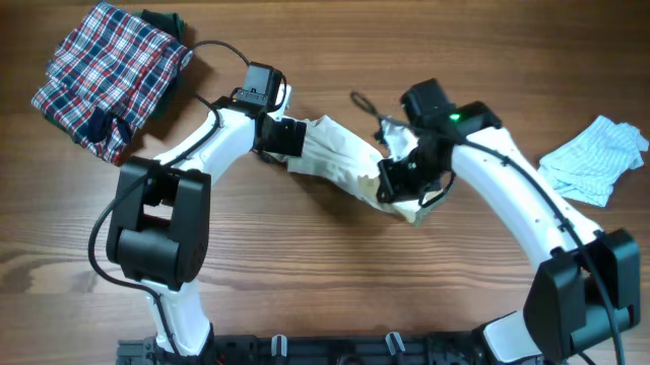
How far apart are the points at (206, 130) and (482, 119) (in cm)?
34.3
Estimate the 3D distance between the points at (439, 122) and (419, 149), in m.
0.11
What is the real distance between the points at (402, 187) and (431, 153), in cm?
13.0
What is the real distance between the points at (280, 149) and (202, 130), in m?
0.27
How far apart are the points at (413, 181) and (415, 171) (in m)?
0.02
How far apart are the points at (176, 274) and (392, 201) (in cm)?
34.8
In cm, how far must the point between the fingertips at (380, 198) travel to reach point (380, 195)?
1.2
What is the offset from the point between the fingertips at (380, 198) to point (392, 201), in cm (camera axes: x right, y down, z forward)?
0.7, 0.1, -9.7
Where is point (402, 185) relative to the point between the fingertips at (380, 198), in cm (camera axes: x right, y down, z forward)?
2.3, -2.4, -9.8
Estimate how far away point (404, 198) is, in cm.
71.7
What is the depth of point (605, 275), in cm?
46.8
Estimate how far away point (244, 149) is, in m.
0.65
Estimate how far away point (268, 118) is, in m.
0.70
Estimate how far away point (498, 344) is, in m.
0.65
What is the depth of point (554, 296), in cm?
42.0
